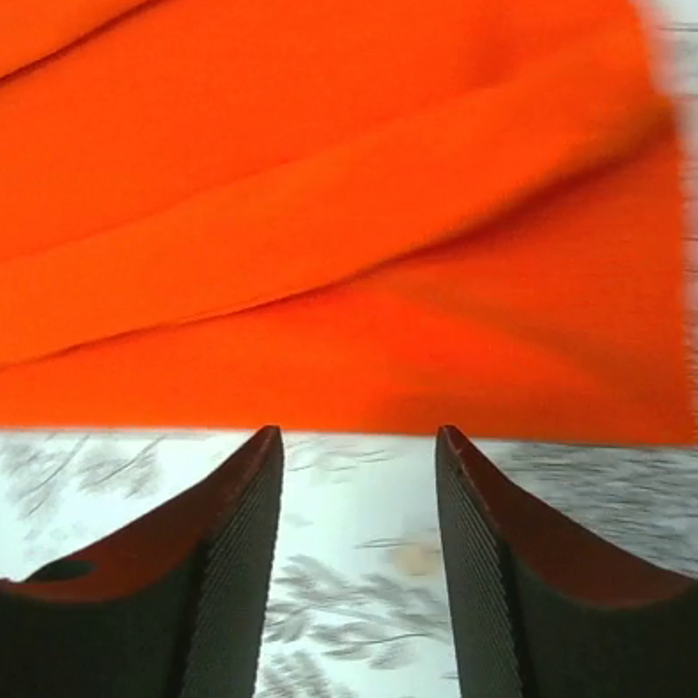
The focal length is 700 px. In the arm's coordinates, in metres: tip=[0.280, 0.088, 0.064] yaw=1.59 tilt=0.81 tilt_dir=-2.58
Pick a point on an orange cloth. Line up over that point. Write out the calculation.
Orange cloth: at (302, 174)
Spot straight below the gripper: (446, 390)
Gap right in the image ≈ -0.042 m
Gap up in the image ≈ 0.058 m
Image right, in the arm's axes = (cos(yaw), sin(yaw)) = (cos(1.59), sin(1.59)) = (-0.019, 1.000)
Image up, in the arm's axes = (-sin(yaw), cos(yaw)) = (-1.000, -0.019)
Move = gap right × image right + gap up × image up = -0.042 × (-0.019, 1.000) + 0.058 × (-1.000, -0.019) = (-0.057, -0.043) m
Goal = tip + move = (0.280, 0.088) + (-0.057, -0.043) = (0.223, 0.045) m
Distance to move = √((-0.057)² + (-0.043)²) = 0.071 m
Already lined up (within 0.02 m)? 0.071 ≥ 0.02, so no
